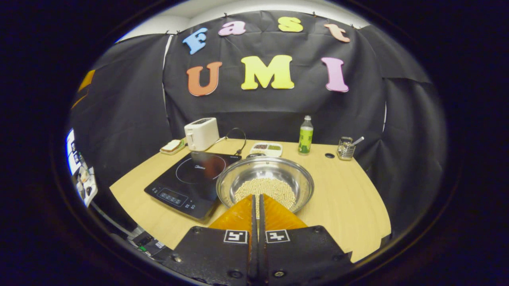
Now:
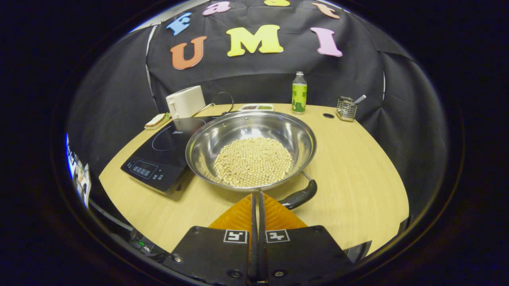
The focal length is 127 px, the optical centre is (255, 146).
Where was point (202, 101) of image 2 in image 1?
[216, 134]
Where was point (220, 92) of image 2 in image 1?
[234, 128]
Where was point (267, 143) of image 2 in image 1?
[280, 185]
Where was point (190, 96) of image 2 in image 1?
[207, 130]
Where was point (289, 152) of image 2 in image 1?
[294, 195]
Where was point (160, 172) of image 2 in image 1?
[192, 203]
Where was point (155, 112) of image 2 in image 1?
[168, 133]
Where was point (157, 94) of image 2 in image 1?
[171, 116]
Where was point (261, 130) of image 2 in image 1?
[273, 174]
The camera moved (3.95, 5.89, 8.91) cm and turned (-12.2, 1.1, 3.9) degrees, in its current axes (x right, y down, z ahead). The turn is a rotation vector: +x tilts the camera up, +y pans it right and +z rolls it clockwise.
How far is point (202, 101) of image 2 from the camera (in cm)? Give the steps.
Match in image 1: (216, 134)
Lens distortion: too large to triangulate
Depth ≈ 67.1 cm
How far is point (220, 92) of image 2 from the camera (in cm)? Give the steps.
Match in image 1: (234, 128)
Lens distortion: too large to triangulate
Depth ≈ 77.2 cm
